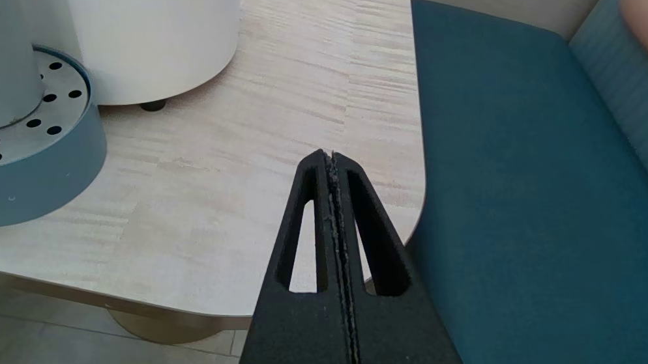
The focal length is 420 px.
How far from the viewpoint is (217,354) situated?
92.0 cm

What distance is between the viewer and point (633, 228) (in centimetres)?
75.5

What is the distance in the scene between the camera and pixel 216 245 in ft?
0.802

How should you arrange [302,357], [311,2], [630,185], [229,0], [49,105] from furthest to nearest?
1. [630,185]
2. [311,2]
3. [229,0]
4. [49,105]
5. [302,357]

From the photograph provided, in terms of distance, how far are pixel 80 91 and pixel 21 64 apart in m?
0.039

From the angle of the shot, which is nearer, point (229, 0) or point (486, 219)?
point (229, 0)

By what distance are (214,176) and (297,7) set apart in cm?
26.8

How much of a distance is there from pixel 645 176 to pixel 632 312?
0.333 m

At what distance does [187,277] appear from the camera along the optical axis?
0.738 ft

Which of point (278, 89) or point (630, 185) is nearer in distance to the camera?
point (278, 89)

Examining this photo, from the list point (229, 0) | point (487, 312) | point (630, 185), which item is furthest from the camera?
point (630, 185)

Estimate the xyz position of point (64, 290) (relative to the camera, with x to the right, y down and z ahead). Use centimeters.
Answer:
(-13.8, 5.8, 21.0)

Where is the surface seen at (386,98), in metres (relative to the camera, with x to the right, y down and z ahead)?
(0.054, -0.074, 0.377)

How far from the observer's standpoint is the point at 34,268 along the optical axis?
0.687ft

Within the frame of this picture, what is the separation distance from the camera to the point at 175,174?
27.6 centimetres

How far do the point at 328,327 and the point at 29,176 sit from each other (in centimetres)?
21.3

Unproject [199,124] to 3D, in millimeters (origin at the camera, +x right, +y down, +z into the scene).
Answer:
(-95, -44, 312)

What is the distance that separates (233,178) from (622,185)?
0.820 m

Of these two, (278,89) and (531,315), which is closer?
(278,89)

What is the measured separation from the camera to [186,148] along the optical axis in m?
0.293

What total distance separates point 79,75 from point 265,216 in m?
0.150

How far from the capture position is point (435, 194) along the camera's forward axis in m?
0.728

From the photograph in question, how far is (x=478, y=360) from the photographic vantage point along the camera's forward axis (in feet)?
1.790
